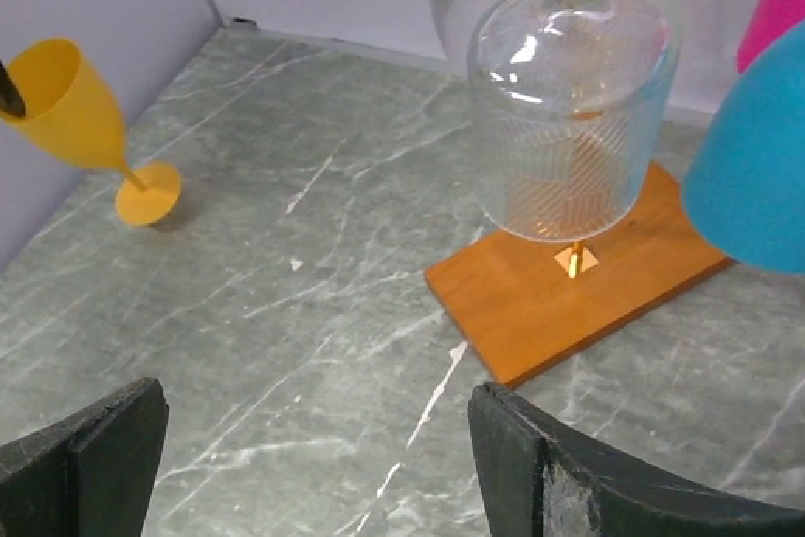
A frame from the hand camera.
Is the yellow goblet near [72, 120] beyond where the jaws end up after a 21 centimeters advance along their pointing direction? yes
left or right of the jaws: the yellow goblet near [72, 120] left
